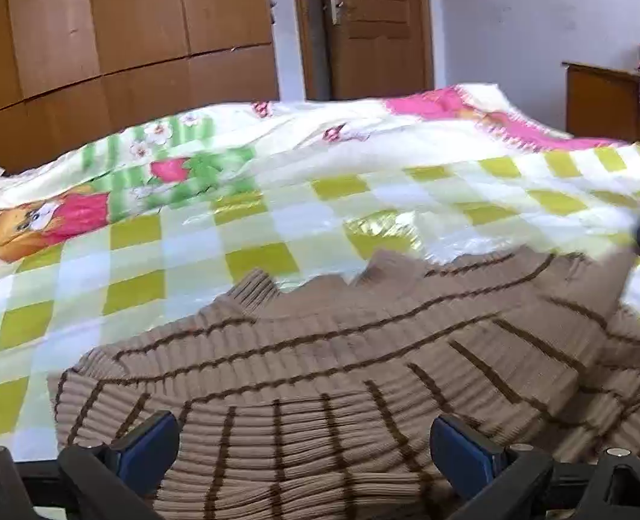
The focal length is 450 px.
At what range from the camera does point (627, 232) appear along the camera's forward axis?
0.389 meters

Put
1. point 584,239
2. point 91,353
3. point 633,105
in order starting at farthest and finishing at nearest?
point 633,105, point 584,239, point 91,353

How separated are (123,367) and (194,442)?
8.6 cm

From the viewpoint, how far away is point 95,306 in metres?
0.343

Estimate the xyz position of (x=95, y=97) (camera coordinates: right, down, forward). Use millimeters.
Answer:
(-1018, -782, 1800)

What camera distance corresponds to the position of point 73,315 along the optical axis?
33.3 centimetres

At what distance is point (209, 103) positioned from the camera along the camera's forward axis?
200.6 cm

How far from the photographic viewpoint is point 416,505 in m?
0.168

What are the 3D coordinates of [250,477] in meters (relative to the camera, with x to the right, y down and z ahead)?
(-0.032, 0.099, 0.187)

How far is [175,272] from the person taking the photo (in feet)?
1.243

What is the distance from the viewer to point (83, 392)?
225mm

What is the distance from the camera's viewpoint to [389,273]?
34.1cm

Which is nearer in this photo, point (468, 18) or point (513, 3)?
point (513, 3)

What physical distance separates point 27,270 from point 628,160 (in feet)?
2.703

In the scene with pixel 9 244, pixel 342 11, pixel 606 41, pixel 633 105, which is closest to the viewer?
pixel 9 244

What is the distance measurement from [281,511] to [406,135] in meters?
0.522

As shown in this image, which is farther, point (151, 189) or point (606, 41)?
point (606, 41)

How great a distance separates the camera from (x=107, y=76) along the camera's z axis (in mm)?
1783

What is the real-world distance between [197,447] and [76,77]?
208.3 centimetres

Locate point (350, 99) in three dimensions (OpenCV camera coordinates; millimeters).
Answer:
(181, -954, 2542)

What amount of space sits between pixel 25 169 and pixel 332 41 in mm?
1777

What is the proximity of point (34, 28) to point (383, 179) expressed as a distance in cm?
199.7

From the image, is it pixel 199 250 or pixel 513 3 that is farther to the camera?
pixel 513 3
